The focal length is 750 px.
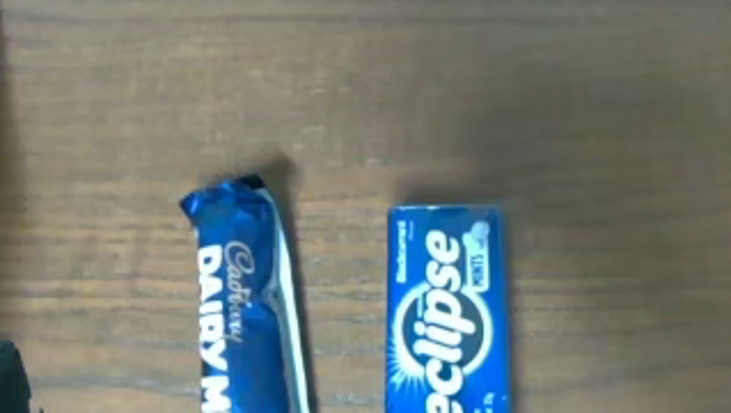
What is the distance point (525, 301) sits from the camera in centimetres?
26.4

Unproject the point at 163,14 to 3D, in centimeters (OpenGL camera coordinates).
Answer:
(-8.6, 8.2, -31.1)

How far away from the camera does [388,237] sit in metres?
0.254

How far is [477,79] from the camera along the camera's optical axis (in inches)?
11.31

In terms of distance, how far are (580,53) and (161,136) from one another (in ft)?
0.554

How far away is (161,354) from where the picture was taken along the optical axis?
274 mm

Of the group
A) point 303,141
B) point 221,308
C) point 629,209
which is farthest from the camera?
point 303,141

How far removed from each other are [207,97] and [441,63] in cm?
9.5

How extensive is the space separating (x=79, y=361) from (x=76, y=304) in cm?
2.1

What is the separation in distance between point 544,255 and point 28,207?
19.8 centimetres

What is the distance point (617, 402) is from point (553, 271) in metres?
0.047

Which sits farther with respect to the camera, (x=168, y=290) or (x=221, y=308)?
(x=168, y=290)

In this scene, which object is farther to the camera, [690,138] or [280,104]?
[280,104]

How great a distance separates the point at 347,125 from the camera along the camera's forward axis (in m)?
0.289

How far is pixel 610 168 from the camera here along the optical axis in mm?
272

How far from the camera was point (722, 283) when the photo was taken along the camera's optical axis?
0.258 metres

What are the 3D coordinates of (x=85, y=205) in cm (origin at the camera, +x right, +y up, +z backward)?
(-10.9, 0.1, -29.2)

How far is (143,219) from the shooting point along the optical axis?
0.946 ft

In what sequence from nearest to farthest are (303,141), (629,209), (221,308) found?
(221,308)
(629,209)
(303,141)

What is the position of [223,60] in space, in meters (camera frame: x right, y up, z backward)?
(-0.058, 0.060, -0.302)

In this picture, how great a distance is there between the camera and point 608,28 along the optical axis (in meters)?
0.286

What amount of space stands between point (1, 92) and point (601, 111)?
24.5cm
